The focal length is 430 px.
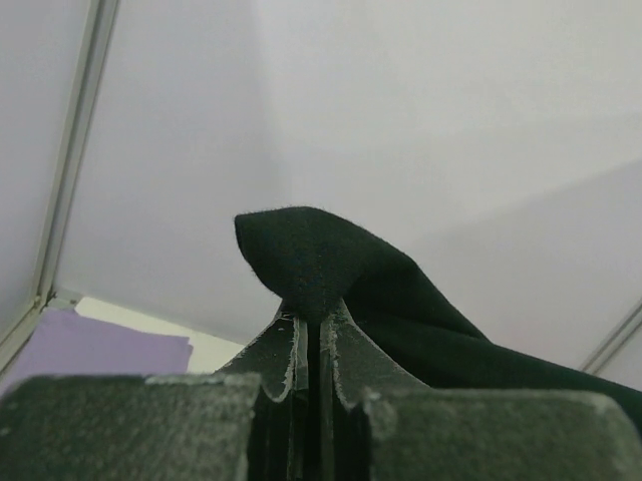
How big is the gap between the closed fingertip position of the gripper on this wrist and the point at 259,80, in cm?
64.0

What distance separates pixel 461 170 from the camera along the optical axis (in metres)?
0.81

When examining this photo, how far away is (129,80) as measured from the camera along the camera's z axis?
0.70 meters

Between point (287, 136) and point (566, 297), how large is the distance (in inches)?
27.63

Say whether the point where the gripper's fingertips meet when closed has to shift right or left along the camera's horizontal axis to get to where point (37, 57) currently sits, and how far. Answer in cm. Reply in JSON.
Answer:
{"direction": "left", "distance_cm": 35.0}

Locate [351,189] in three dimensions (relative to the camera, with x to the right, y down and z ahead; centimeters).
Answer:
(5.6, -9.4, 80.6)

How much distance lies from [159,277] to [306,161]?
0.36 meters

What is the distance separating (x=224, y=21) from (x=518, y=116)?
0.53m

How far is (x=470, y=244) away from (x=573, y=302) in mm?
303

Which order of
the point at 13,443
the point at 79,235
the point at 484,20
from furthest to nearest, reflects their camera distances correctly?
the point at 79,235 > the point at 484,20 > the point at 13,443

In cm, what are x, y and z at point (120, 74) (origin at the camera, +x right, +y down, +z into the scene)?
(-32.3, -26.7, 69.4)

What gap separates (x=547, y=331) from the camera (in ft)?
3.24

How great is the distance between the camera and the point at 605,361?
40.10 inches

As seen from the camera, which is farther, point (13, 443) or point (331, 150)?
point (331, 150)

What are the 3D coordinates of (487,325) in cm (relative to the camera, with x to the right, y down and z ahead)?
(37.1, 18.9, 96.5)

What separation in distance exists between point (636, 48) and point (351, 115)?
0.50 metres

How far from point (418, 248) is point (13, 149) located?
2.247ft

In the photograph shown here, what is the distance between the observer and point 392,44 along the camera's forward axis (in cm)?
70.9

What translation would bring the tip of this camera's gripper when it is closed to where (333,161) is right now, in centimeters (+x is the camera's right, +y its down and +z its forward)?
(2.5, -16.0, 63.3)

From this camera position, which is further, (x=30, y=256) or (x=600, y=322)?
(x=600, y=322)

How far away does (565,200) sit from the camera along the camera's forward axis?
0.85 m

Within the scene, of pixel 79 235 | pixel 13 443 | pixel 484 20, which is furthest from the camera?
pixel 79 235

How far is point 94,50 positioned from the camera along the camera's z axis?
66.4cm

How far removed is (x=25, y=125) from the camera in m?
0.56

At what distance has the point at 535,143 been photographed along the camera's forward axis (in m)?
0.80

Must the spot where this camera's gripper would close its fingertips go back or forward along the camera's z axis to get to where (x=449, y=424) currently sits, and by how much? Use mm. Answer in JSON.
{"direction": "back", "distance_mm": 117}

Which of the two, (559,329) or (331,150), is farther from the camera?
(559,329)
